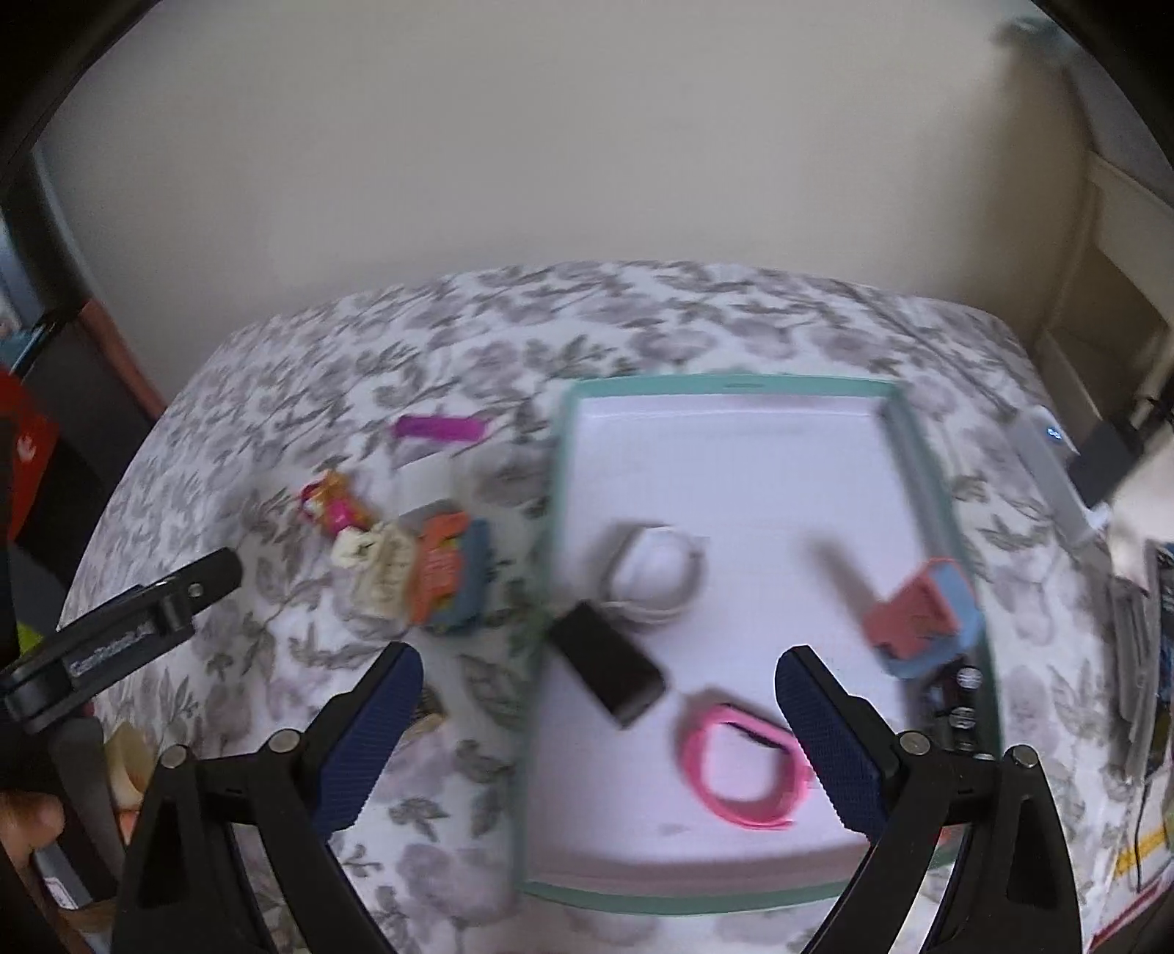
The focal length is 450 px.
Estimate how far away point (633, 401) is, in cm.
29.8
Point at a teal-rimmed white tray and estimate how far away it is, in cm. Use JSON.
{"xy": [932, 470], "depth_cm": 21.8}
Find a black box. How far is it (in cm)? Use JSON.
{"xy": [608, 660], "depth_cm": 17.8}
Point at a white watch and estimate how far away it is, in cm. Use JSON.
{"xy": [656, 569], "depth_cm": 24.1}
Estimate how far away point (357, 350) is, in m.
0.435
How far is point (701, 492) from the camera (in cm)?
26.3
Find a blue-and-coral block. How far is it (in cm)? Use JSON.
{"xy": [924, 616], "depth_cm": 14.9}
